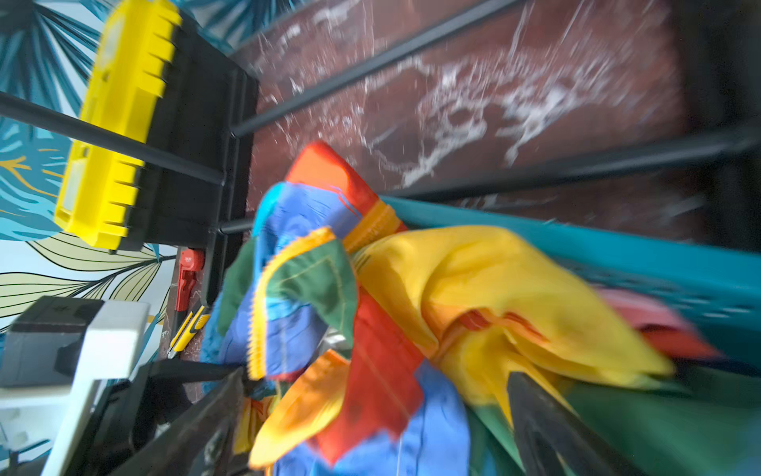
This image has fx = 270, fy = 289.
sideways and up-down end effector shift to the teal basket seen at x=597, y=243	Right 3.7 inches, up 1.3 inches.
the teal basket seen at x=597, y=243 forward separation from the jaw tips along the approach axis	1.5 inches.
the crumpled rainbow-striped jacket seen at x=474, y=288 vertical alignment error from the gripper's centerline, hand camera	Up 0.7 inches.
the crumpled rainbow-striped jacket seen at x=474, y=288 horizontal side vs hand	Right.
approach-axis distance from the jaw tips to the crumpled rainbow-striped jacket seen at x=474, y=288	1.2 inches.
